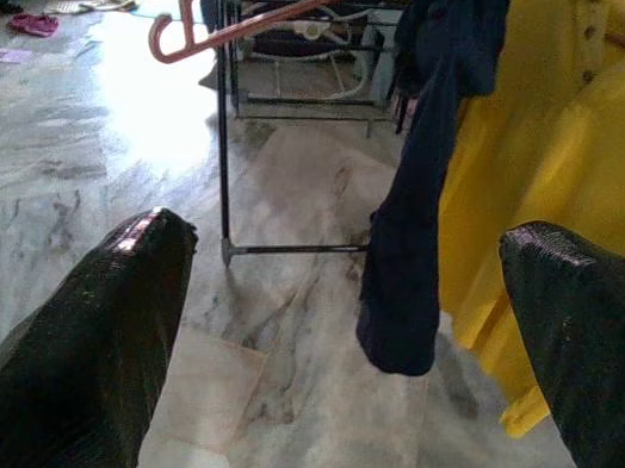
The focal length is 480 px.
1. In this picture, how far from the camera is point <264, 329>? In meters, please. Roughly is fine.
Around 1.00 m
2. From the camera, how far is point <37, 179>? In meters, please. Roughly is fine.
Around 1.30 m
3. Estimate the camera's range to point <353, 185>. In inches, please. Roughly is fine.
Around 55 in
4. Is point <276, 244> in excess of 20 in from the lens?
Yes
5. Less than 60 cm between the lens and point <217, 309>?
No
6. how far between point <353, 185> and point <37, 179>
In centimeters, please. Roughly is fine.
Around 87 cm
